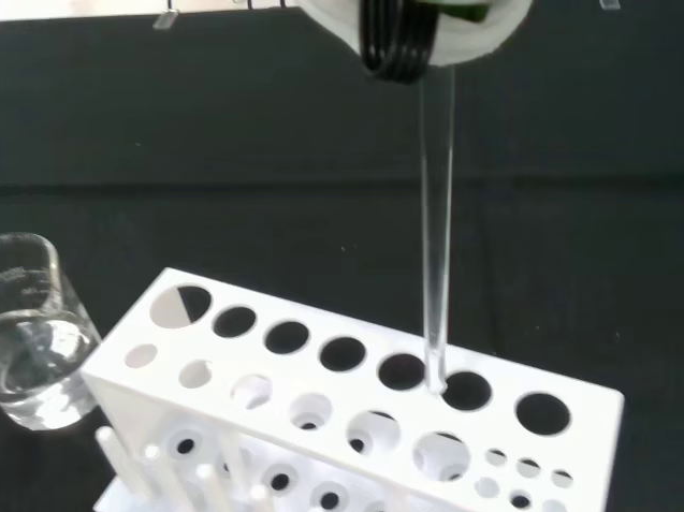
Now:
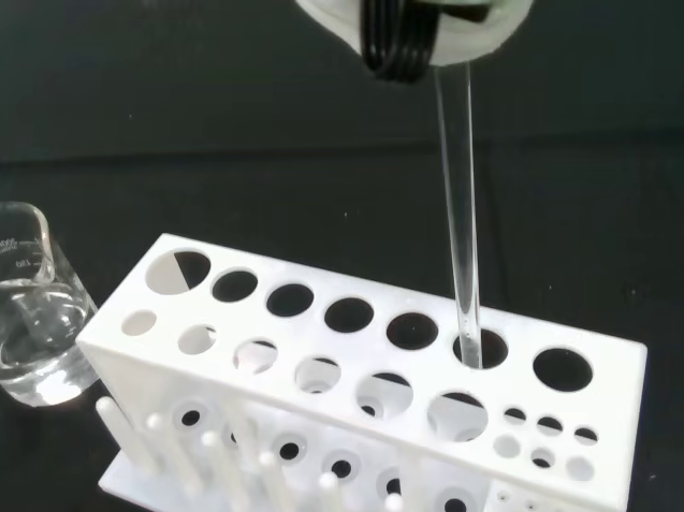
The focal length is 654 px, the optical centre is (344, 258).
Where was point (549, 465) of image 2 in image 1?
[526, 506]
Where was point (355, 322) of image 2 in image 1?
[349, 361]
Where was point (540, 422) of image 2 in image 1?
[519, 464]
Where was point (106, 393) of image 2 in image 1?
[106, 422]
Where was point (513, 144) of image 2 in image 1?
[506, 188]
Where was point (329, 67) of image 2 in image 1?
[331, 106]
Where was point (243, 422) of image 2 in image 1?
[236, 452]
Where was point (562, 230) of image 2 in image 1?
[550, 273]
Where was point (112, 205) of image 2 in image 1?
[117, 234]
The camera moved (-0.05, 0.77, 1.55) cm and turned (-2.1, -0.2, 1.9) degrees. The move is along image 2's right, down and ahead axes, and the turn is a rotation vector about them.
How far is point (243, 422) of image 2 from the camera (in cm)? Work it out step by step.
Match in image 1: (236, 452)
Lens distortion: small
With the camera's turn undone = (236, 452) rotated by (2.1, 0.2, -1.9) degrees = (245, 429)
Disparity in y = 429 - 422 = 7 px, too small to triangulate
Estimated depth ≈ 29.4 cm
